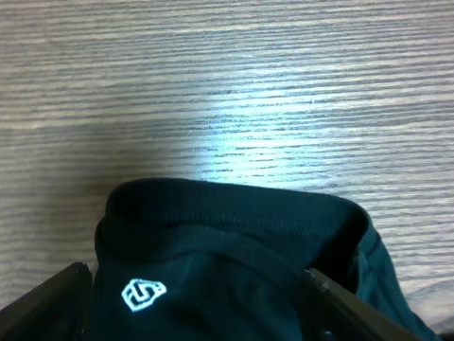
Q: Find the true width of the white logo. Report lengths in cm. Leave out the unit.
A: 1.5
